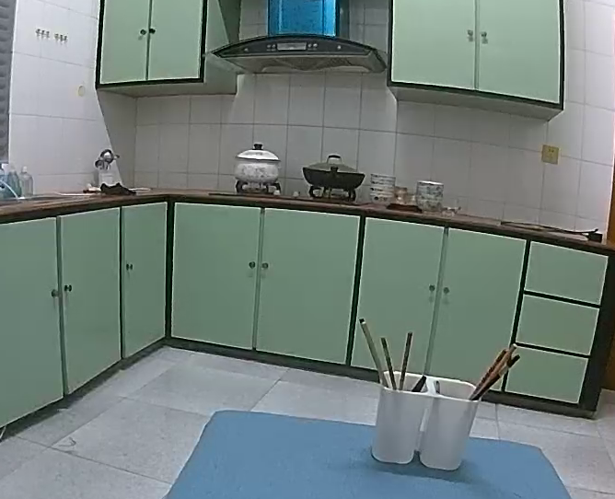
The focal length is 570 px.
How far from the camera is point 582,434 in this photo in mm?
2190

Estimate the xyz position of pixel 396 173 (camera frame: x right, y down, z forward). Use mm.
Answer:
(478, -416, 3013)

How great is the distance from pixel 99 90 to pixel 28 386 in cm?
182.6

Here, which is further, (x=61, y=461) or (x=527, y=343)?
(x=527, y=343)

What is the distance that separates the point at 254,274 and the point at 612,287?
1675mm

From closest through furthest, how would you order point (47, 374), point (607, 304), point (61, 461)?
point (61, 461), point (47, 374), point (607, 304)

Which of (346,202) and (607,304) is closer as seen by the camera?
(607,304)

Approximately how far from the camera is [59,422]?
1.878 metres

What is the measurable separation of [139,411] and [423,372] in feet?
4.245

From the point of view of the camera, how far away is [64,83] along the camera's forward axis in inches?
105.24

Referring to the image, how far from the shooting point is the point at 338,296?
2.608 metres

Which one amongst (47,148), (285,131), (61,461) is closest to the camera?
(61,461)

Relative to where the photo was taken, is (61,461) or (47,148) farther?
(47,148)

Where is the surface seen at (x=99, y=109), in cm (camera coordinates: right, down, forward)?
(-113.3, -83.2, 298.7)

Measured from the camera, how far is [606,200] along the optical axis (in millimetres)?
2736

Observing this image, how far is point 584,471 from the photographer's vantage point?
72.55 inches

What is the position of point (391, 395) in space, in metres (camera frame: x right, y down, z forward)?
(0.126, 0.209, 0.802)

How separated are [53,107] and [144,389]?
1.498 metres

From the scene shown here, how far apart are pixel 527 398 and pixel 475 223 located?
0.829 meters

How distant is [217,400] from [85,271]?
0.751m

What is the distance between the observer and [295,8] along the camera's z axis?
2.744m

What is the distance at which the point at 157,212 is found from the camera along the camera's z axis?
2.671 m

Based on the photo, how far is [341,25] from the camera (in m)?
2.859
